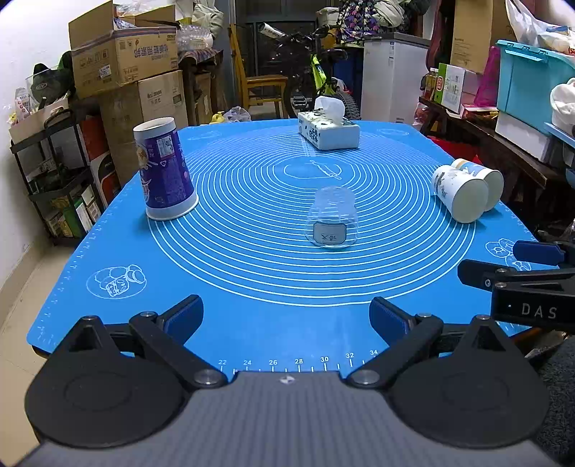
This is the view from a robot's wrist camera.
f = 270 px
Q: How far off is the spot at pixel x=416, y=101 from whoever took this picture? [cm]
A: Close to 133.2 cm.
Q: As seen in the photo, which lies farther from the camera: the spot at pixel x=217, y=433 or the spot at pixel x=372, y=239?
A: It would be the spot at pixel x=372, y=239.
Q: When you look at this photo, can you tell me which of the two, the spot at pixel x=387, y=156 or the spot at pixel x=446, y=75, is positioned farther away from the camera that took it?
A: The spot at pixel x=446, y=75 is more distant.
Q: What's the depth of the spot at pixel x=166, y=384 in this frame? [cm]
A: I'd say 5.2 cm.
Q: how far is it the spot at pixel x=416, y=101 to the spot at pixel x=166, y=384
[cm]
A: Approximately 172.0 cm.
